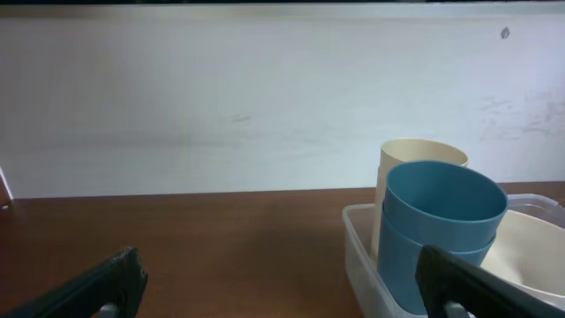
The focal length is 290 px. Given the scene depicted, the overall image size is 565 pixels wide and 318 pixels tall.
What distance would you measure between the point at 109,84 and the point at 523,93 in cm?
86.9

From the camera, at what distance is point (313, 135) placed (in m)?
0.631

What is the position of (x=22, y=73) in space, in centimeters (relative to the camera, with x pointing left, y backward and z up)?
(50.9, -55.3, 16.7)

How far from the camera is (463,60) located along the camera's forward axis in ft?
1.918

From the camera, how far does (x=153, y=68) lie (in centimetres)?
56.2

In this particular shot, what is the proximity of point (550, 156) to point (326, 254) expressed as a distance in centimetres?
62.5

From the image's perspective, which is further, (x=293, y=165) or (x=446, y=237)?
(x=293, y=165)

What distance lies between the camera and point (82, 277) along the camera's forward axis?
0.071 meters

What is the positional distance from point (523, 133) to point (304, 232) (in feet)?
1.843

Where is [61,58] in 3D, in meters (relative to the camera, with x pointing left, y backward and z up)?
(0.429, -0.547, 0.195)

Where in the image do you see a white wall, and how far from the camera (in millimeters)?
(266, 98), 596 millimeters

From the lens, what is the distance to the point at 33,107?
577 mm

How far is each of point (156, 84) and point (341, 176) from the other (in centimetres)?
44.4

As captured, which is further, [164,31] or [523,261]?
[164,31]

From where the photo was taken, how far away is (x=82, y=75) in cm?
55.9

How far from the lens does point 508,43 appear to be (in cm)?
57.5

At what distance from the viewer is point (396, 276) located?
0.258 meters

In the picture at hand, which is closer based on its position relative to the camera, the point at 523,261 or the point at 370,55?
the point at 523,261
